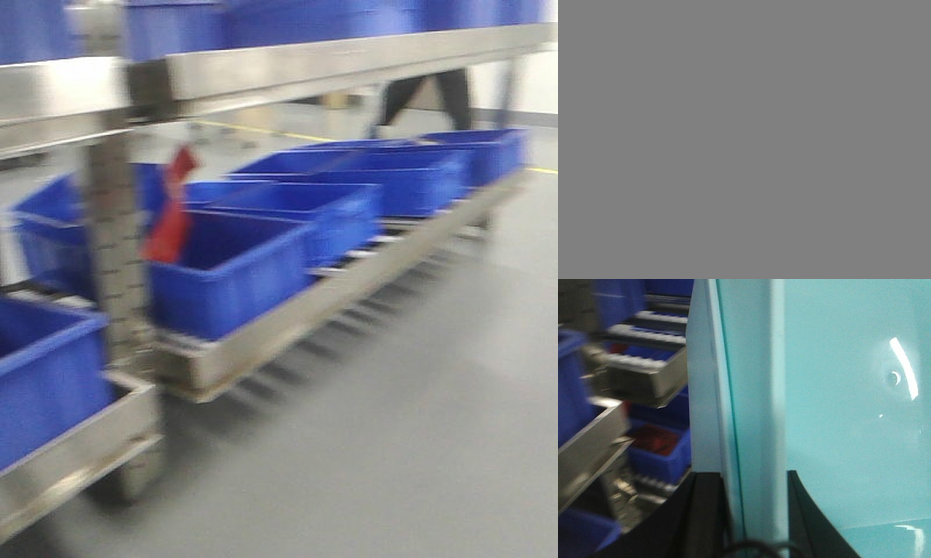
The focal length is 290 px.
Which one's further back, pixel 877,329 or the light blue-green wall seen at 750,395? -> pixel 877,329
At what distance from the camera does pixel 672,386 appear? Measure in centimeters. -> approximately 69.6 cm
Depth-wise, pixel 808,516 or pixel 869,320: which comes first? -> pixel 808,516
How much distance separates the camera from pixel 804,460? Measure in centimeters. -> approximately 22.2 cm
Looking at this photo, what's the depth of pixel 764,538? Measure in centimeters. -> approximately 9.0 cm
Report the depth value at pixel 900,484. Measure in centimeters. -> approximately 23.8 cm
